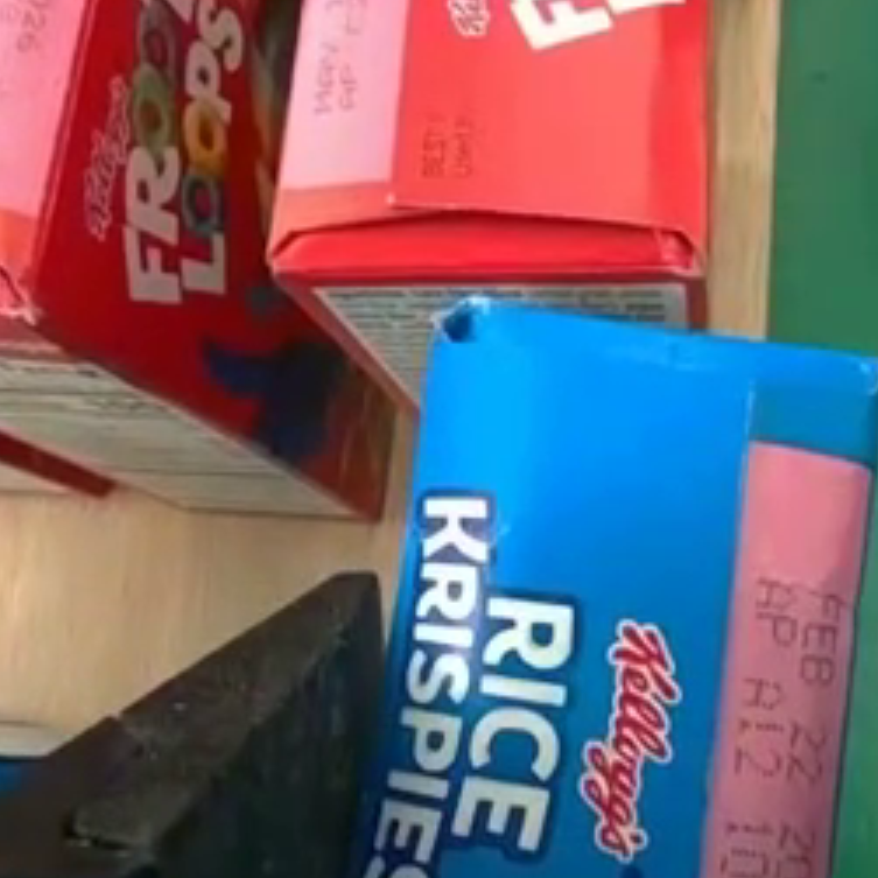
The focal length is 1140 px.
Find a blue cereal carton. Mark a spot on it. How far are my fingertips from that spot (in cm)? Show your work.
Where the fingertips would meet: pixel (639, 622), depth ≈ 11.0 cm
Blue cereal carton: pixel (599, 802), depth ≈ 8.4 cm
Ahead = object depth - fingertip depth = 8.4 - 11.0 = -2.6 cm
Right of the fingertips ≈ -0.5 cm
Down from the fingertips ≈ 0.9 cm
Distance = sqrt(ahead^2 + right^2 + down^2) = sqrt((-2.6)^2 + (-0.5)^2 + 0.9^2) = 2.8 cm
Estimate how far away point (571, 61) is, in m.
0.106
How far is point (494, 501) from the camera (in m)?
0.090
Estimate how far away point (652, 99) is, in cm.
10.5
